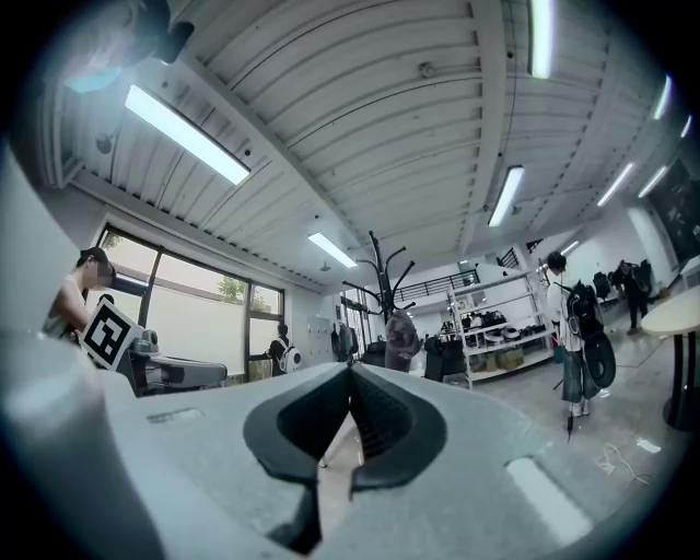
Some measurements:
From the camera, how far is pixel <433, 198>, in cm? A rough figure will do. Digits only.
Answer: 198
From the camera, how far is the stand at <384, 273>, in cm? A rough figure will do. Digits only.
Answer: 79
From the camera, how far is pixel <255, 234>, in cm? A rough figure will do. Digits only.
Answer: 223
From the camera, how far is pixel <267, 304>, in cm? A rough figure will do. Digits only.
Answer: 321
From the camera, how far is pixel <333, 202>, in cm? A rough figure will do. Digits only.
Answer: 191
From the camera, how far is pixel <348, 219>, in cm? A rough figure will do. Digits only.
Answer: 227
